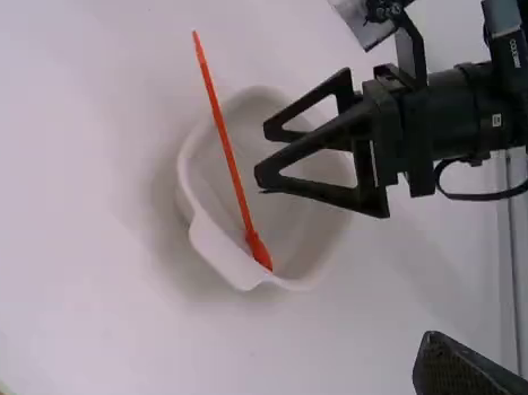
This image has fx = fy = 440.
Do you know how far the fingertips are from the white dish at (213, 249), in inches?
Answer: Around 7.8 in
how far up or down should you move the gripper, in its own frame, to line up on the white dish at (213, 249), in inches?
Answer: Down by 3.4 in
